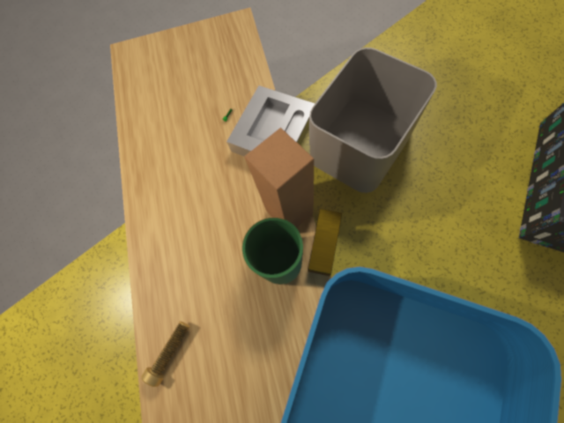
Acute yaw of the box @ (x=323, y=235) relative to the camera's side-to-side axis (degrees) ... 77°
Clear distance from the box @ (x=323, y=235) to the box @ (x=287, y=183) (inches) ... 0.3 in
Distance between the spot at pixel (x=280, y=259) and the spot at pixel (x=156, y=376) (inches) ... 8.2 in
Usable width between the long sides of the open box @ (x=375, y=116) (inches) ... 4.4 in
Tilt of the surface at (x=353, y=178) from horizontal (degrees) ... 90°
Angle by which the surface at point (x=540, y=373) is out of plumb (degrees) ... 0°
